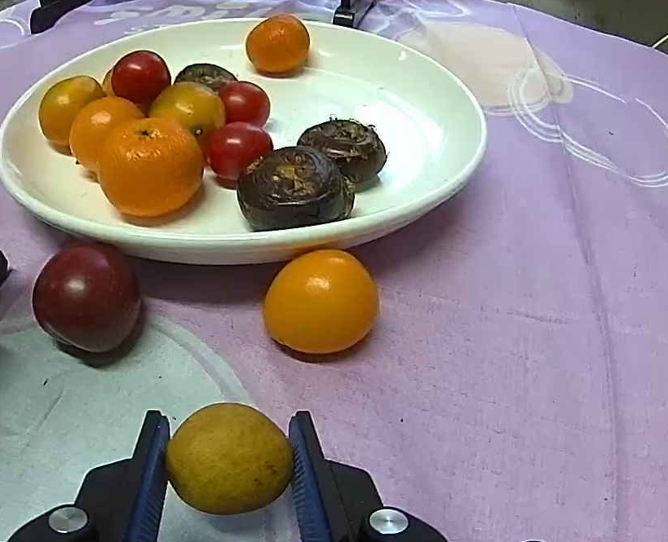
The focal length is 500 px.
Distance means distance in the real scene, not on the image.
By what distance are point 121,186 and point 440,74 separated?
0.655ft

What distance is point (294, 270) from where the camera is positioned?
165mm

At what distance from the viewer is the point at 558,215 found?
0.247 m

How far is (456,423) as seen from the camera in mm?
161

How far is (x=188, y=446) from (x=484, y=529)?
9.5 cm

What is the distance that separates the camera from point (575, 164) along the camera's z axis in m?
0.277

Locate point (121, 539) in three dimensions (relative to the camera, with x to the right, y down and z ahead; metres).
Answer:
(-0.033, 0.044, 0.068)

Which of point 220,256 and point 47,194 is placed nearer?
point 220,256

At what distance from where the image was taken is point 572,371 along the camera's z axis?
0.586 feet

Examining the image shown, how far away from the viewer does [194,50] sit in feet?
1.068

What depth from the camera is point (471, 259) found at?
21.8 centimetres

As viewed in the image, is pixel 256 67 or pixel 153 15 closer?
pixel 256 67

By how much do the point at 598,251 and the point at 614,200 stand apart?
52mm

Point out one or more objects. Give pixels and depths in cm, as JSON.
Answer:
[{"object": "white plate", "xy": [423, 128], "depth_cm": 27.7}, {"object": "dark red plum", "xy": [86, 297], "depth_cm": 14.6}, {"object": "small yellow-brown fruit", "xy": [229, 460], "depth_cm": 10.0}, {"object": "loose orange", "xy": [321, 301], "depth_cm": 16.0}]

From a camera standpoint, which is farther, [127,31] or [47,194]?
[127,31]

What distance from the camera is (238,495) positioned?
0.328 ft

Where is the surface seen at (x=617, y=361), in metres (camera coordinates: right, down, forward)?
(0.119, 0.034, 0.183)

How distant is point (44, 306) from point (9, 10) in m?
0.567
